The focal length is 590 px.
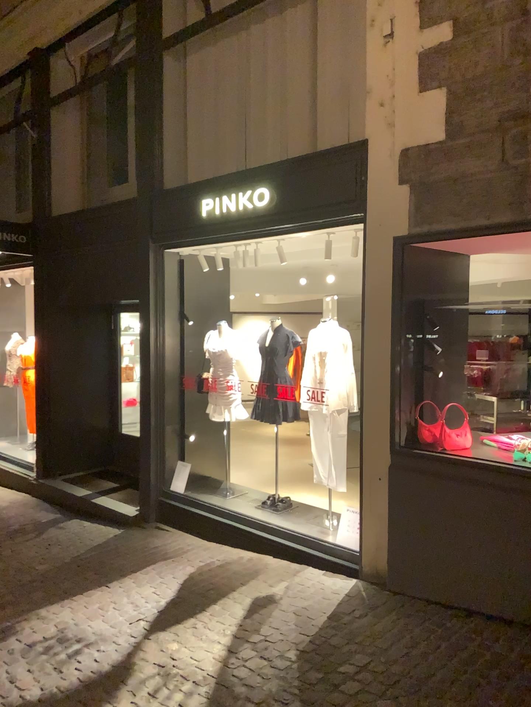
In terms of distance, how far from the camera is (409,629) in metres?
3.36

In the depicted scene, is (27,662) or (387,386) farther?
(387,386)

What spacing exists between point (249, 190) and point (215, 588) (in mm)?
3072

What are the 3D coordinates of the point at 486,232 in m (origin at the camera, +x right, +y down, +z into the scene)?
(1.34, -0.69, 3.57)

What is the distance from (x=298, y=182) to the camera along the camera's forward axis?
451cm

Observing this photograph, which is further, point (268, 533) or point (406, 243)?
point (268, 533)

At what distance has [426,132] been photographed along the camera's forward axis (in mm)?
3736

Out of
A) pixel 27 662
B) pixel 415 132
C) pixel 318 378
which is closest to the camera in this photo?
pixel 27 662

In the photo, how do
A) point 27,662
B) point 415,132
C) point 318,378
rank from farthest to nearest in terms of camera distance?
point 318,378 > point 415,132 > point 27,662

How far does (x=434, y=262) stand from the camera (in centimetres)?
434

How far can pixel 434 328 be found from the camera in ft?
14.0

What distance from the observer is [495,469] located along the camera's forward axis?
3.51 m

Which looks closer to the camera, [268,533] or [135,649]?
[135,649]

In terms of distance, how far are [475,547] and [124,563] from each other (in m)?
2.76

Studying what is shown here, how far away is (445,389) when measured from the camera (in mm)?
4262

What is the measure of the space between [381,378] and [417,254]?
3.10 feet

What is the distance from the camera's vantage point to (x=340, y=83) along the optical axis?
4230mm

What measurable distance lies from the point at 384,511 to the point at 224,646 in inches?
53.9

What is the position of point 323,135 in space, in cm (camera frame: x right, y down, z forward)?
(44, -155, 435)

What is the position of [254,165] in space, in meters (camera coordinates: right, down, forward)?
(-0.08, -1.48, 4.83)

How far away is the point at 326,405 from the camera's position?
14.6 feet

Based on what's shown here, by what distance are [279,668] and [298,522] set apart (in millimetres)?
1891

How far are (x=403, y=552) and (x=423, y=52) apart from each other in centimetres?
323
